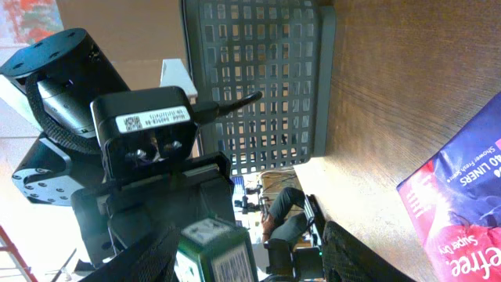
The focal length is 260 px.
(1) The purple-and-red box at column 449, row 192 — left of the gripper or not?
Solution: No
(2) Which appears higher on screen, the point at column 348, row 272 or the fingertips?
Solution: The fingertips
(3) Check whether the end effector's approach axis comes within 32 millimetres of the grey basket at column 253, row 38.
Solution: No
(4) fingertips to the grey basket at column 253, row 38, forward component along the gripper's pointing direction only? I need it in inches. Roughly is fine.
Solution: 17
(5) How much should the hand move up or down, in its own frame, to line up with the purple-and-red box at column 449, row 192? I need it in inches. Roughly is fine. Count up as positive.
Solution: -1
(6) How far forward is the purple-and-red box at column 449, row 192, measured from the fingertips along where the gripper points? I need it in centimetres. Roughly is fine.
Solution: 6
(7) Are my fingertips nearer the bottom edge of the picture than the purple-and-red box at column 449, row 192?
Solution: Yes
